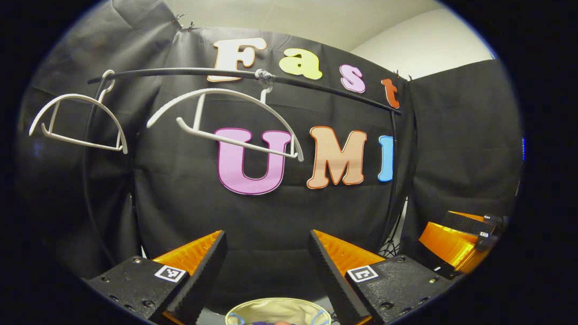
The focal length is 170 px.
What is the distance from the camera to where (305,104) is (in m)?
0.686

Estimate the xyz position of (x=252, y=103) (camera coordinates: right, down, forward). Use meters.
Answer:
(-0.143, -0.269, 0.632)

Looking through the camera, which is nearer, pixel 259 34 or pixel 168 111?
pixel 168 111

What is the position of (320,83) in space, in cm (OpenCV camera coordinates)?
(16.3, -42.9, 73.7)

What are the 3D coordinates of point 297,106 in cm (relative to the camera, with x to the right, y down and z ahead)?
(3.7, -26.0, 67.4)

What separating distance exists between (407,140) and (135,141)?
1401 millimetres

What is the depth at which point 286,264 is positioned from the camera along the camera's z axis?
2.168ft

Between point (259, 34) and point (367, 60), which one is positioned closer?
point (259, 34)

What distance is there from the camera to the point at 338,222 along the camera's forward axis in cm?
73.9

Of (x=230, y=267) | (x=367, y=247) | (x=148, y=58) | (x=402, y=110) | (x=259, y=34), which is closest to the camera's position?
(x=148, y=58)

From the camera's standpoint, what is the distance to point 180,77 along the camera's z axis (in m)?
0.532

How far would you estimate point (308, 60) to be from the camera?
725 mm

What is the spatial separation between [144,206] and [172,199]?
0.129m

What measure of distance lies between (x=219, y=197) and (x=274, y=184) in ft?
0.720

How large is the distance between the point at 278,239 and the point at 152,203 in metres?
0.528

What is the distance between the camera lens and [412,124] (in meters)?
0.940

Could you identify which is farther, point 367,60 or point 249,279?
point 367,60

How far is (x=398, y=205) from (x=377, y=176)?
1.085ft

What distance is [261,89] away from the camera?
650mm

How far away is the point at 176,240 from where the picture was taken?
49.1 centimetres

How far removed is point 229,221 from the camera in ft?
1.949

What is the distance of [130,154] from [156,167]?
0.400ft

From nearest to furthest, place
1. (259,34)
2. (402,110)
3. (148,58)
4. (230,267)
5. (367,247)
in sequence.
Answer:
(148,58)
(230,267)
(259,34)
(367,247)
(402,110)
